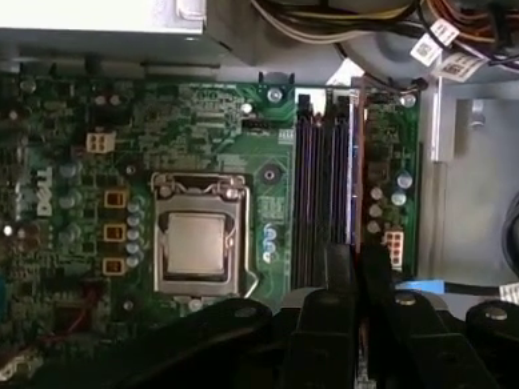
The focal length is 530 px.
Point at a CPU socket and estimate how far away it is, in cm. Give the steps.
Position in the image: (200, 208)
Edge pixels: (200, 175), (200, 296)
Span in pixels = 296 - 175 = 121 px
Real span ~ 6.7 cm
Distance = focal length * real span / span in pixels = 530 * 6.7 / 121 = 29.3 cm
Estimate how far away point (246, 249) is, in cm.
28.7
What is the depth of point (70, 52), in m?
0.245
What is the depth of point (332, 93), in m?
0.287
